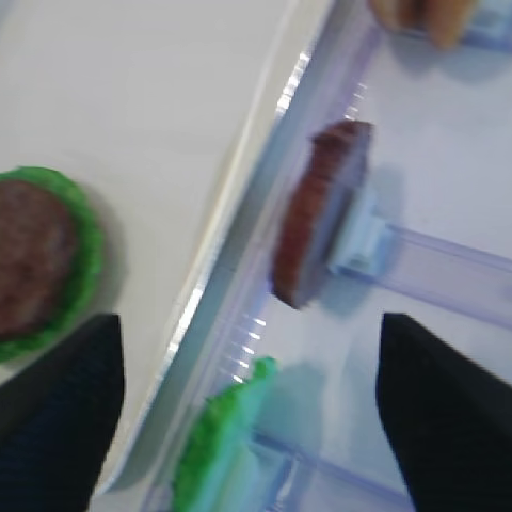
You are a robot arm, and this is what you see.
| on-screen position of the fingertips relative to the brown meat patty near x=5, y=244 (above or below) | below |
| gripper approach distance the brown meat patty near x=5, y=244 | 0.161 meters |
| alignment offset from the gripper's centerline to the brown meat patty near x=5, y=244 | 0.132 meters left, 0.039 meters down |
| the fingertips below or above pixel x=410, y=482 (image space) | above |
